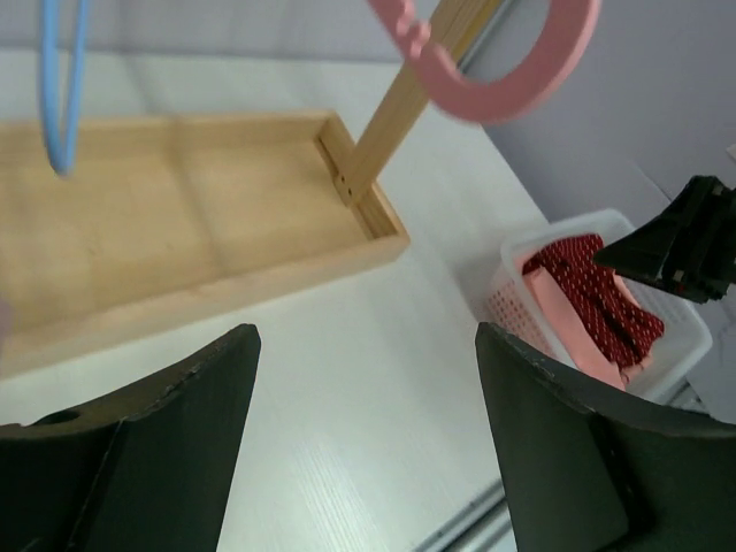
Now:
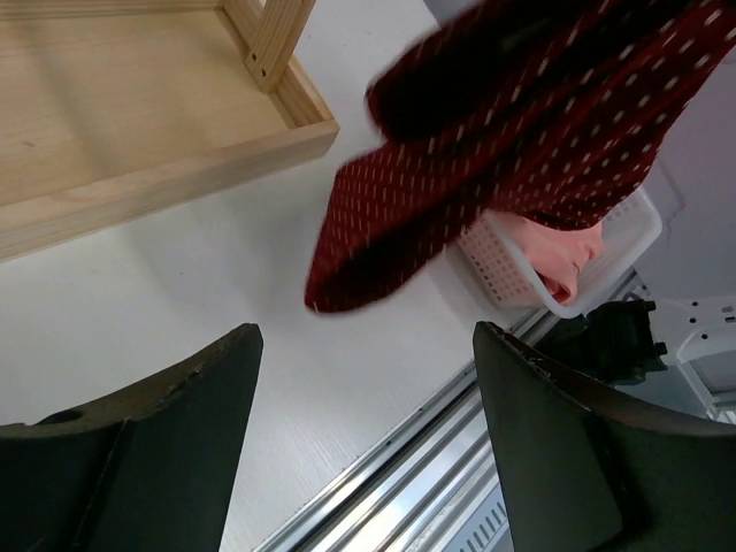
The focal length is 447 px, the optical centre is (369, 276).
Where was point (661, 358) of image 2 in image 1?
hidden
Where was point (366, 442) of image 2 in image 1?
[419, 530]
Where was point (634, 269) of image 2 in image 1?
[687, 380]
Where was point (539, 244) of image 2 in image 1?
[588, 353]
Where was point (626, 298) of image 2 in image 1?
[679, 410]
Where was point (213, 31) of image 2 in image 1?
[310, 157]
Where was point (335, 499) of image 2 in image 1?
out of view
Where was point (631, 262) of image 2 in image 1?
[684, 372]
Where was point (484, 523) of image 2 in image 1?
out of view
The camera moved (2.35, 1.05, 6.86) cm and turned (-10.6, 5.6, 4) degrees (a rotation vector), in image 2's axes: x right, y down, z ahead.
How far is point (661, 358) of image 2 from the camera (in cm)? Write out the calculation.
In image 1: hidden, so can't triangulate
Depth ≈ 45.7 cm
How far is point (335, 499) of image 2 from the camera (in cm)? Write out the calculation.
In image 1: out of view, so can't triangulate
Depth ≈ 40.2 cm
